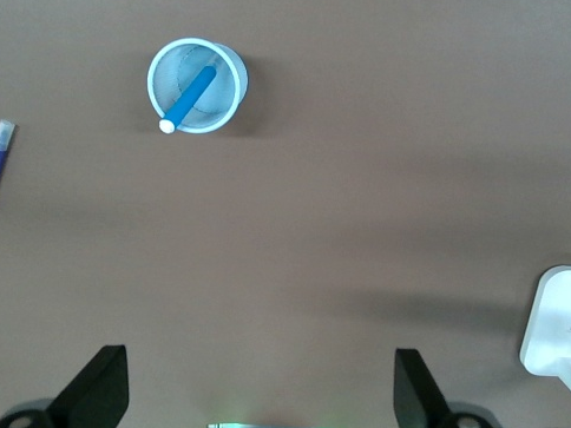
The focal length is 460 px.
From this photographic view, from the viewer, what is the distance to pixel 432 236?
59.5 cm

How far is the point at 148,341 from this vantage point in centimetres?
66.5

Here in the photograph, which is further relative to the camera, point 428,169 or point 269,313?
point 269,313

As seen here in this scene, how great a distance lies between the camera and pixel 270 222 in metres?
0.594

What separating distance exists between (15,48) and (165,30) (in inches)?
6.95

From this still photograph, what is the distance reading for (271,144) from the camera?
1.827 ft

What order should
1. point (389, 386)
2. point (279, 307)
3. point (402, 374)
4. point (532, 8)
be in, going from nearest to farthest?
point (402, 374), point (532, 8), point (279, 307), point (389, 386)

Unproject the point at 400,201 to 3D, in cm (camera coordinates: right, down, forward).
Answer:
(14.7, -1.7, 57.9)

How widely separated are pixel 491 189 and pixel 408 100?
0.159 meters

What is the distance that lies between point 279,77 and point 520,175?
0.325 m

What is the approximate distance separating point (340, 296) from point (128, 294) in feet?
0.958

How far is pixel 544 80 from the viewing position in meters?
0.520

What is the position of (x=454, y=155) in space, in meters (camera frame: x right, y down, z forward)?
(0.209, -0.073, 0.556)

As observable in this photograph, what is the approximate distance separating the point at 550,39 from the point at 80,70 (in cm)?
54.5

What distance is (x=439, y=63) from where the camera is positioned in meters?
0.517

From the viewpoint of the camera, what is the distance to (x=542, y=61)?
0.513m

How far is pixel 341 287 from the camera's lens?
62.5cm

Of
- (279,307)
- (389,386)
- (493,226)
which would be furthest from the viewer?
(389,386)

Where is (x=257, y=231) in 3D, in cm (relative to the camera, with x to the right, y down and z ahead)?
(-3.6, 2.3, 59.9)

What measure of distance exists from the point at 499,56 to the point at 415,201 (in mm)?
197

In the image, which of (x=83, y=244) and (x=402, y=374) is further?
(x=83, y=244)

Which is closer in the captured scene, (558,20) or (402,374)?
(402,374)

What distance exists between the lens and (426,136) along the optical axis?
21.58 inches
